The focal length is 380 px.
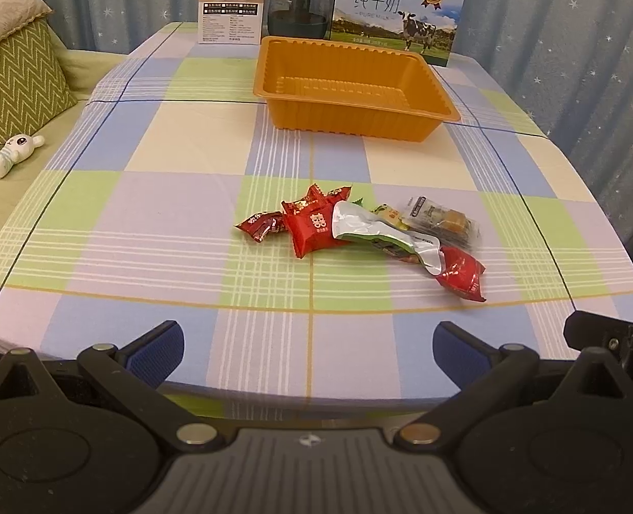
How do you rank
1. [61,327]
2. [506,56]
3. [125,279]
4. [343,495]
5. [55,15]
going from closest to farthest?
[343,495]
[61,327]
[125,279]
[506,56]
[55,15]

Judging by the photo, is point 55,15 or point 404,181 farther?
point 55,15

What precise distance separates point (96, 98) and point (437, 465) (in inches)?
25.61

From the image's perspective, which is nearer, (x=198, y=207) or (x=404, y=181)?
(x=198, y=207)

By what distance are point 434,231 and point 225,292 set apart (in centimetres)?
21.4

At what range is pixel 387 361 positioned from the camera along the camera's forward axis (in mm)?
297

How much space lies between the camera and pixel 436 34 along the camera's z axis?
0.69 metres

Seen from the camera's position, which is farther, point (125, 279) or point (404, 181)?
point (404, 181)

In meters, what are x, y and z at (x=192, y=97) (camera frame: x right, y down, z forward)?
(-0.189, -0.240, 0.524)

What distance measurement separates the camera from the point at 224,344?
0.951ft

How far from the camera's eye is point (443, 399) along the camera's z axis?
281 millimetres

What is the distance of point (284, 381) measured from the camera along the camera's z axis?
0.911ft

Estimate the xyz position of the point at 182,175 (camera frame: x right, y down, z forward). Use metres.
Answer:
(-0.153, -0.091, 0.410)

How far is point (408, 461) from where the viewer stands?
5.5 centimetres

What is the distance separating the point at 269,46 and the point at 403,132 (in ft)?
0.84

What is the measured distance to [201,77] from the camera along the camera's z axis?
0.57 meters

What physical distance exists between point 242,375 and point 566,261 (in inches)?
15.34

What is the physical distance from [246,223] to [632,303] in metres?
0.48

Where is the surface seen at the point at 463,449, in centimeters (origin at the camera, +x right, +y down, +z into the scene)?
(2.5, 3.3, 5.6)

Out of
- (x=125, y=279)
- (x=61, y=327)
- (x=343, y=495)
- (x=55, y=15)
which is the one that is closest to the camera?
(x=343, y=495)

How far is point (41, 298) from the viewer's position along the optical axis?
0.28 meters

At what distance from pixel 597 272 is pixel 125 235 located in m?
0.55

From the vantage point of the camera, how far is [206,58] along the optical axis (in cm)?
62.4
